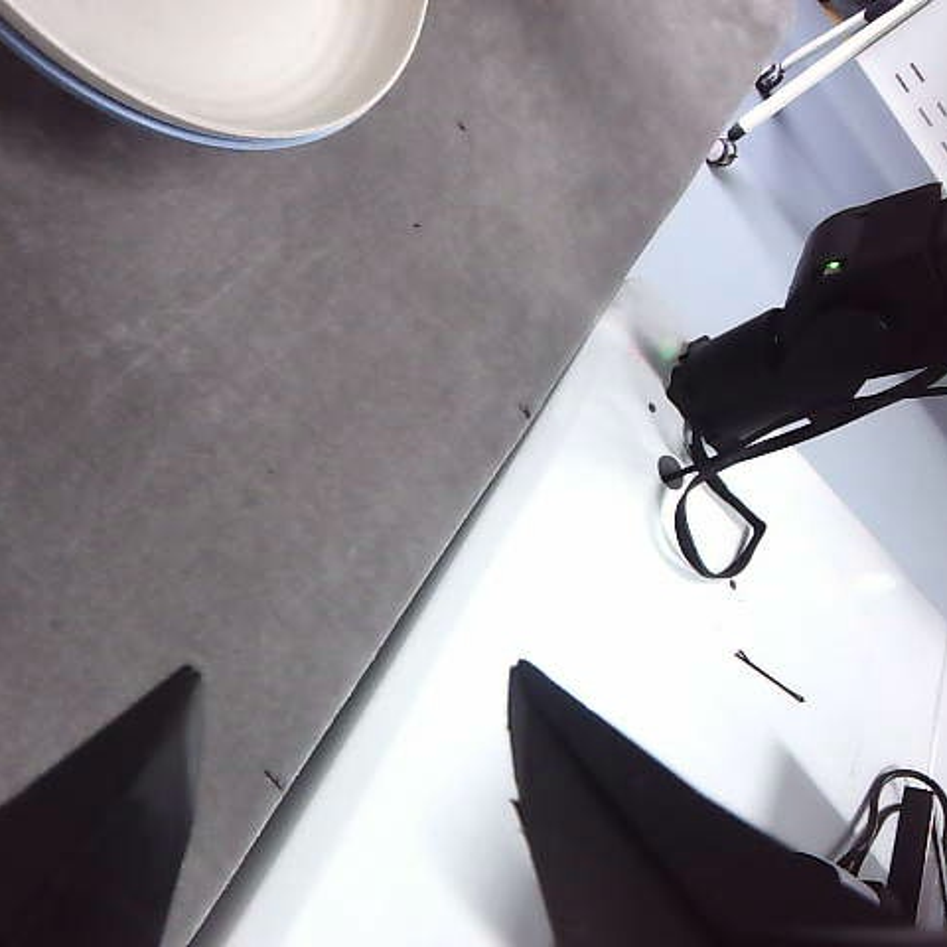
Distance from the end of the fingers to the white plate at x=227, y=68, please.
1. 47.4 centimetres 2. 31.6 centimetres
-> 2
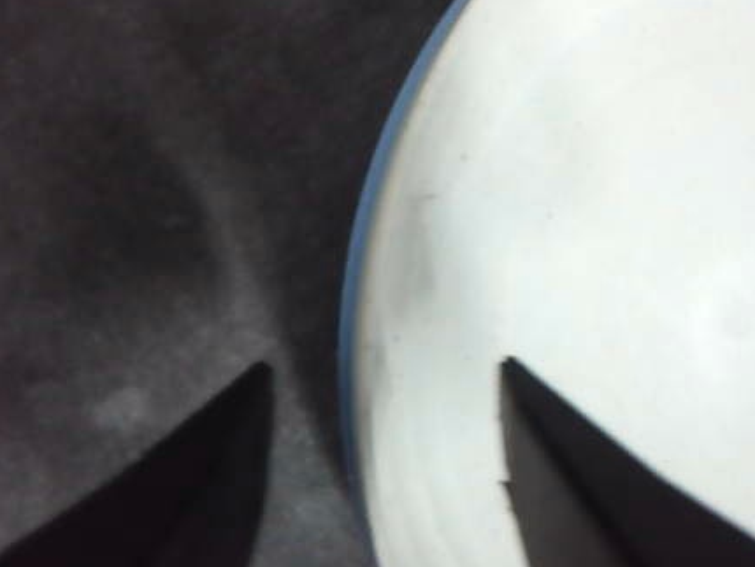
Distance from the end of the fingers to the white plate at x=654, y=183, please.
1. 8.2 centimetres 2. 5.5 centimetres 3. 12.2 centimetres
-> 1
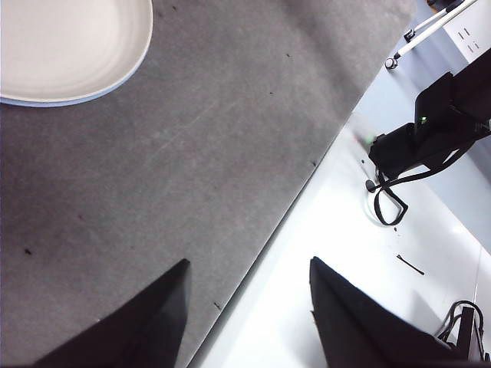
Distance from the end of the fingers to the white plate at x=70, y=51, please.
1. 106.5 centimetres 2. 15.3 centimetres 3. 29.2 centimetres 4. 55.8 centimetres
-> 3
